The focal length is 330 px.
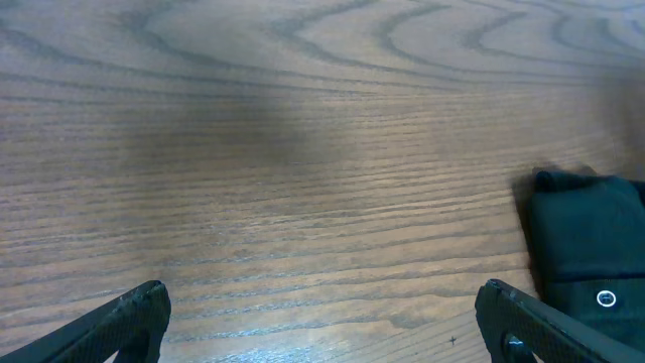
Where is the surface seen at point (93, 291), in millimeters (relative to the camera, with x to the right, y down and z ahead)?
(-134, 64, 187)

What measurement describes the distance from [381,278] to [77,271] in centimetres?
19.5

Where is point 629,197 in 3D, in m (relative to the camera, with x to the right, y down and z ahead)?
(0.266, 0.013, 0.283)

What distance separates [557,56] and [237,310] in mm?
432

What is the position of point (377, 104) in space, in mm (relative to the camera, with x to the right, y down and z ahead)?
(45, -67, 281)

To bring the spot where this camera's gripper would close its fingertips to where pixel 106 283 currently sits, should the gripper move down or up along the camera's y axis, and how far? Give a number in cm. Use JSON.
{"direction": "down", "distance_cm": 2.6}

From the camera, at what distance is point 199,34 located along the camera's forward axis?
24.5 cm

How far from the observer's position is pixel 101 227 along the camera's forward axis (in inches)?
7.72

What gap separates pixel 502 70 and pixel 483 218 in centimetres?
16.5

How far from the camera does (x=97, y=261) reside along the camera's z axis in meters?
0.191

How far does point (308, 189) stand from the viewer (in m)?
0.243

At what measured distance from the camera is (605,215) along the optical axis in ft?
0.906

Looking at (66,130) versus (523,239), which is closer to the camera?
(66,130)

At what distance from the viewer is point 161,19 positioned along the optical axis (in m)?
0.239

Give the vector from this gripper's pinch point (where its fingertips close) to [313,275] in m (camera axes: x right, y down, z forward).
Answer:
(-0.007, 0.032, 0.134)

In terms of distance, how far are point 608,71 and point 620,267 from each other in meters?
0.275

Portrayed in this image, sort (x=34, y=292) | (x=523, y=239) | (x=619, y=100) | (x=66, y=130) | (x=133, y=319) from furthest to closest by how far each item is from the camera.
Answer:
(x=619, y=100), (x=523, y=239), (x=66, y=130), (x=34, y=292), (x=133, y=319)

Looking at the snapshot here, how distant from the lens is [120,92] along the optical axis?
218 millimetres

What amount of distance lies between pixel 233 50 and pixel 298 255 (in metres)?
0.162

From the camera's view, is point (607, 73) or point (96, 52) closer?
point (96, 52)

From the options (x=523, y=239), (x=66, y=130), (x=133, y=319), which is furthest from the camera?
(x=523, y=239)

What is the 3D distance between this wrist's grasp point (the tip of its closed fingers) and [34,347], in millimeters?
63

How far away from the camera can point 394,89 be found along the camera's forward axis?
11.44 inches

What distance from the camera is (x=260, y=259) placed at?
0.221 metres

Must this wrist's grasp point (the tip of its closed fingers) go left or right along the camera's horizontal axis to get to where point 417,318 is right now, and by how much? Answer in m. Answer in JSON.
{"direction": "right", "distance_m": 0.071}

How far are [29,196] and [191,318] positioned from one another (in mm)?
118

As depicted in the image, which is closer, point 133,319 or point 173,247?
point 133,319
